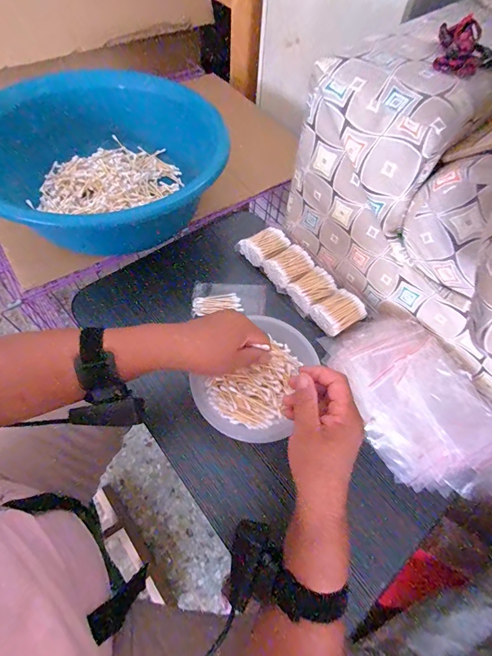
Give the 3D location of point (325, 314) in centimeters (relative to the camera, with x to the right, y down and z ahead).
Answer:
(12.4, -2.1, 51.2)

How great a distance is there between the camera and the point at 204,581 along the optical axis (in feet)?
2.499

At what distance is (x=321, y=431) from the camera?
30.0 centimetres

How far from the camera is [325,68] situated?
380 millimetres

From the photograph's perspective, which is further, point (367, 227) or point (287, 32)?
point (287, 32)

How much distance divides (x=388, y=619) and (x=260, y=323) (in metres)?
0.564

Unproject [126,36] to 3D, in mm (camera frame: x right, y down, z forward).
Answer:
(-294, -720, 808)

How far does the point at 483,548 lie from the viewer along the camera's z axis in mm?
522

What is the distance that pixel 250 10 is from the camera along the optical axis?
2.773 ft

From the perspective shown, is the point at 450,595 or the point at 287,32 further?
the point at 287,32

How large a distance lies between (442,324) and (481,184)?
0.645 ft

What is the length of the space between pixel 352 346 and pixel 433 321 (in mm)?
122

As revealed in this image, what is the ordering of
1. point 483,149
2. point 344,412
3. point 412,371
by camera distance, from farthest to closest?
point 412,371
point 483,149
point 344,412

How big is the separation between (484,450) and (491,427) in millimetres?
32

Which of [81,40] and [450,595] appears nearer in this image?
[450,595]

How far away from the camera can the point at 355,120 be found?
1.243ft

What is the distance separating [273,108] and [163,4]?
38.1cm

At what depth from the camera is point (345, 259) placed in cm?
53.3

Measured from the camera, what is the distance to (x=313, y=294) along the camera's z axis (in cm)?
53.8

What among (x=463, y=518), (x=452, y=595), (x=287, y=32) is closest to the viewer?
(x=452, y=595)

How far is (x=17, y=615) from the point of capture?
21.2 centimetres

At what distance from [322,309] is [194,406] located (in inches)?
9.64

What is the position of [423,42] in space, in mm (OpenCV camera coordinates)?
(221, -356, 409)
